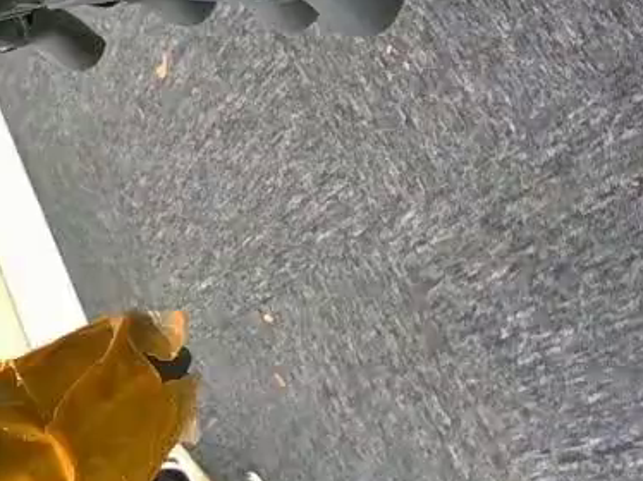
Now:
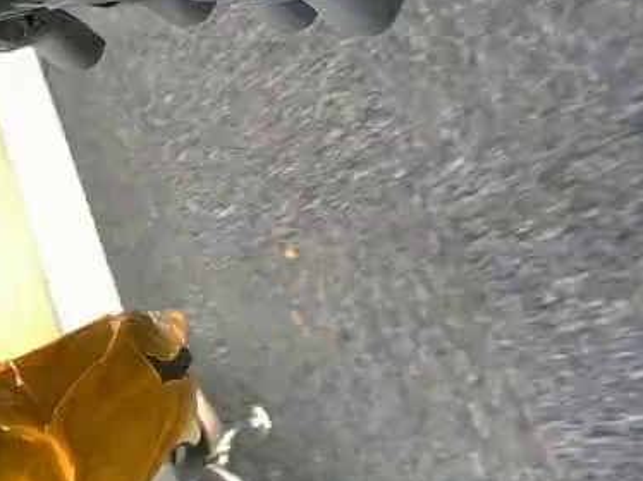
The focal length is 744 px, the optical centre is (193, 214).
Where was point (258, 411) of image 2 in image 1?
[254, 478]
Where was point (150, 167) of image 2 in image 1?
[130, 247]
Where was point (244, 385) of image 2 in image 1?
[239, 453]
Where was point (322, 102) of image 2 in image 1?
[282, 171]
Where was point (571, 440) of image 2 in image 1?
[544, 470]
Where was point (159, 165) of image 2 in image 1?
[138, 245]
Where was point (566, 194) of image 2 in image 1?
[505, 236]
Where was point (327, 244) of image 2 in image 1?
[301, 305]
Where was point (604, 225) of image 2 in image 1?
[542, 261]
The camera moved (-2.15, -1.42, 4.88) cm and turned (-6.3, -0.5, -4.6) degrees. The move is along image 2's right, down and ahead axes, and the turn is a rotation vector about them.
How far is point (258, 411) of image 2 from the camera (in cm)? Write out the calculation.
Same point in image 1: (254, 478)
Lens distortion: small
Without the rotation = (254, 478) rotated by (6.3, 0.5, 4.6) degrees = (241, 393)
Parallax in y = 393 - 411 = -18 px
Pixels from centre = 393 - 214 = 179 px
Depth = (focal length * move down - pixels from centre * move ahead) / parallax = (744 * (-1.42) - 179 * 4.88) / (-18) = (-1056.48 - 873.52) / (-18) = -1930 / (-18) = 107.2 cm
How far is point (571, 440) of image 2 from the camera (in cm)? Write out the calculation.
Same point in image 1: (544, 470)
Lens distortion: small
Without the rotation = (544, 470) rotated by (6.3, 0.5, 4.6) degrees = (522, 409)
Parallax in x = 522 - 571 = -49 px
Pixels from centre = 522 - 193 = 329 px
Depth = (focal length * move right - pixels from centre * move ahead) / parallax = (744 * (-2.15) - 329 * 4.88) / (-49) = (-1599.6 - 1605.52) / (-49) = -3205.12 / (-49) = 65.4 cm
